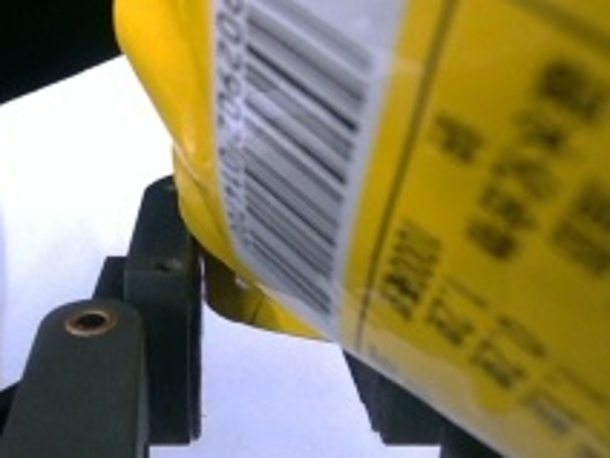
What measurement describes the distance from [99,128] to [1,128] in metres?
0.068

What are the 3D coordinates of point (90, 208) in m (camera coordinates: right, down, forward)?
(-0.104, -0.010, 0.294)

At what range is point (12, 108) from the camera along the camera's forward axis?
0.357 meters

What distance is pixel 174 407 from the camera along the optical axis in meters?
0.088

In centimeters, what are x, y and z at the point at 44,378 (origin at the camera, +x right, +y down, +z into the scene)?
(-2.8, 1.6, 6.6)

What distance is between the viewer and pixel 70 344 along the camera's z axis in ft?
0.235

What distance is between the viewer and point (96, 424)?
6.1 cm

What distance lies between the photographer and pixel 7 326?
0.257m

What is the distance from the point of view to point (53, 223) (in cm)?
29.1

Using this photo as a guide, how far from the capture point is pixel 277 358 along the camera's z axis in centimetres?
23.2

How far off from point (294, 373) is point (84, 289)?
10.1 cm

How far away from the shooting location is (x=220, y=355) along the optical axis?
235mm
